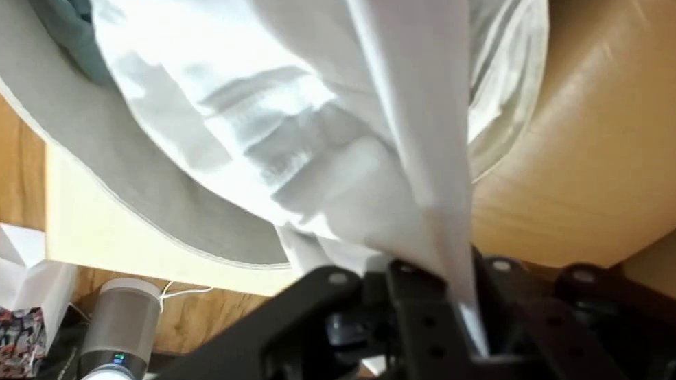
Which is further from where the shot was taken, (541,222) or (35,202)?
(35,202)

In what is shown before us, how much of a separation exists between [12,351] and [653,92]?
175.9 centimetres

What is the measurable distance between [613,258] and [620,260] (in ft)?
0.16

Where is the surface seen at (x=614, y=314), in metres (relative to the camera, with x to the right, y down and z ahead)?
(0.062, 0.028, 0.113)

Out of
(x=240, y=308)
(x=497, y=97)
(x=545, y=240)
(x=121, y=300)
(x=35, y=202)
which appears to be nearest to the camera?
(x=497, y=97)

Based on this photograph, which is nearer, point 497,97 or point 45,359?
point 497,97

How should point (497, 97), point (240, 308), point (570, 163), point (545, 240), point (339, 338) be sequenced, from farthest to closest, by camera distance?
point (240, 308) > point (545, 240) > point (570, 163) > point (497, 97) > point (339, 338)

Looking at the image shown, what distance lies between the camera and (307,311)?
108 mm

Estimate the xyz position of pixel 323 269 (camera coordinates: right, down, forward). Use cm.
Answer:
(-0.4, 2.0, 12.4)

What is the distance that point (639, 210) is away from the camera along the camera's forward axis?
95.5cm

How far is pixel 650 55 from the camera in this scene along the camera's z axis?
0.72 m

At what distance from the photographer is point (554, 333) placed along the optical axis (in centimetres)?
9.4

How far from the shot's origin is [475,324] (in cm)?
12.4

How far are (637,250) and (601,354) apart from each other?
3.785 ft

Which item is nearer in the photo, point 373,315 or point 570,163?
point 373,315

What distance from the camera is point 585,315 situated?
11.6 cm

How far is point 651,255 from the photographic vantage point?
107.2 centimetres

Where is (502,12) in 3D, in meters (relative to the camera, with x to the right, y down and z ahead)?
(0.075, -0.081, 0.231)

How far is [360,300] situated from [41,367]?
1.99 m

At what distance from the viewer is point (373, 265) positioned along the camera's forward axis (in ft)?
0.46

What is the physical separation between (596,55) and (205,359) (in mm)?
777

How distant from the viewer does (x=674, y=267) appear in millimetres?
1027

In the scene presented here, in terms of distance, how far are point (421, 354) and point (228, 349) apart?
3.7 centimetres
